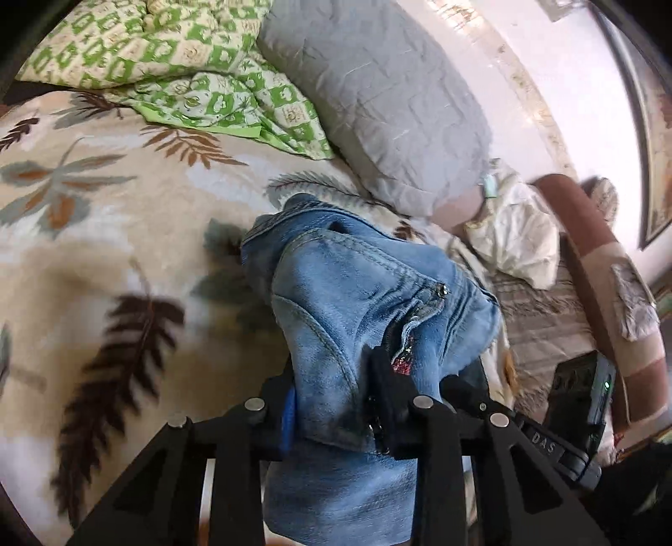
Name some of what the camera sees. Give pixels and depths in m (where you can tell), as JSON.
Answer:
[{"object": "blue denim pants", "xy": [356, 285], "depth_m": 0.126}, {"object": "leaf-print blanket", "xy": [105, 210]}, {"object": "grey quilted pillow", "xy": [377, 105], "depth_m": 0.331}, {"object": "green checked cloth", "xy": [177, 63]}, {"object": "brown padded rail", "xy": [587, 261]}]

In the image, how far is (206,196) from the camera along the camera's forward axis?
0.229 meters

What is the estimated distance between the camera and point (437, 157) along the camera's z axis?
39.7cm

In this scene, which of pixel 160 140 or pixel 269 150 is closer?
pixel 160 140

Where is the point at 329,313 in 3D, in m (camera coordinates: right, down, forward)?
(-0.003, 0.010, 0.110)

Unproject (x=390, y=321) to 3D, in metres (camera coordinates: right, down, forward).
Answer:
(0.028, 0.017, 0.128)

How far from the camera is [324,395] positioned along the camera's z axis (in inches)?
3.70

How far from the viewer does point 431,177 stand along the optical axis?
1.327ft

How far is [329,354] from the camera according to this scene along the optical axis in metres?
0.101

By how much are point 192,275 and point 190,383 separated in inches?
3.41

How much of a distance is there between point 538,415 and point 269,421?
0.662 m

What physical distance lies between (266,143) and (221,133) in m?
0.079

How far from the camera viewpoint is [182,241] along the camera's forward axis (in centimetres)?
19.3

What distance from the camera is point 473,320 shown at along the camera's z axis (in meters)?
0.177

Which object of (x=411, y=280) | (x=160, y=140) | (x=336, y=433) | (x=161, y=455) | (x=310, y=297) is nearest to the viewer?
(x=161, y=455)

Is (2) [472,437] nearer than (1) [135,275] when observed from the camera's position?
Yes

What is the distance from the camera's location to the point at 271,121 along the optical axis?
13.46 inches

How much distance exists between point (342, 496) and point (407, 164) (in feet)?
1.426
